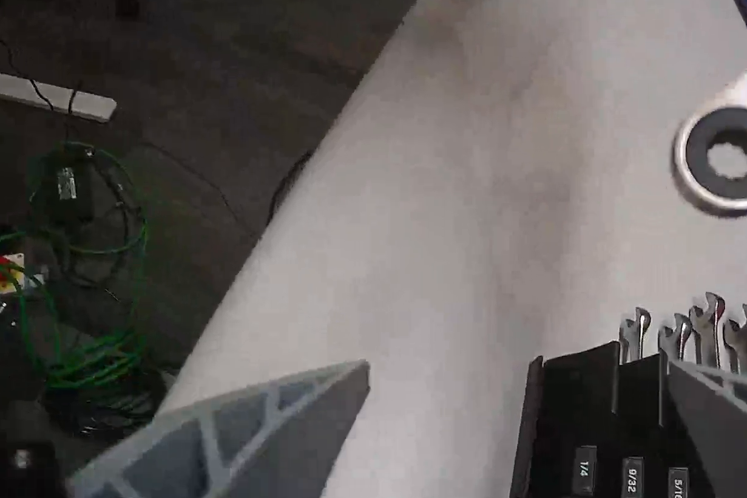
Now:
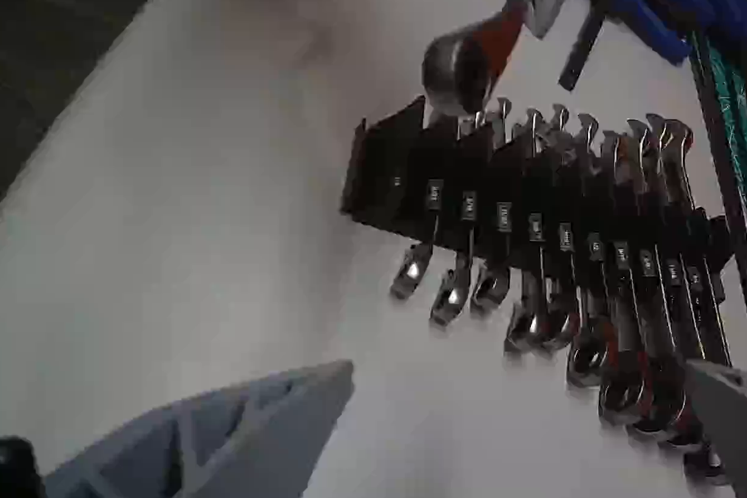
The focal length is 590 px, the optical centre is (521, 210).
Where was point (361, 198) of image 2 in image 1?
[538, 481]
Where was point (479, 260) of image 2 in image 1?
out of view
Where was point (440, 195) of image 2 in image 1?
[640, 481]
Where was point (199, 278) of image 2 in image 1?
out of view
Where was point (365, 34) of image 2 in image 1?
[540, 216]
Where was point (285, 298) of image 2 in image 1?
out of view
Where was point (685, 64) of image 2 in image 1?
out of view
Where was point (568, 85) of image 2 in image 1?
out of view
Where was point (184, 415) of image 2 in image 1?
on the gripper
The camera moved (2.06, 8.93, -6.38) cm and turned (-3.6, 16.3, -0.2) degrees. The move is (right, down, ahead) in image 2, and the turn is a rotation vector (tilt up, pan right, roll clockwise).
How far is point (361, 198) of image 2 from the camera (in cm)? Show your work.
Match in image 1: (538, 481)
Lens distortion: small
Without the rotation = (538, 481) rotated by (3.6, -16.3, 0.2) degrees = (368, 445)
Parallax in y = 445 - 198 = 247 px
Pixels from centre = 445 - 210 = 235 px
Depth = (focal length * move down - pixels from centre * move ahead) / parallax = (590 * 8.93 - 235 * (-6.38)) / 247 = (5268.7 - (-1499.3)) / 247 = 6768 / 247 = 27.4 cm
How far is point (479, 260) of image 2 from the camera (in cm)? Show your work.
Match in image 1: out of view, so can't triangulate
Depth: about 29.2 cm
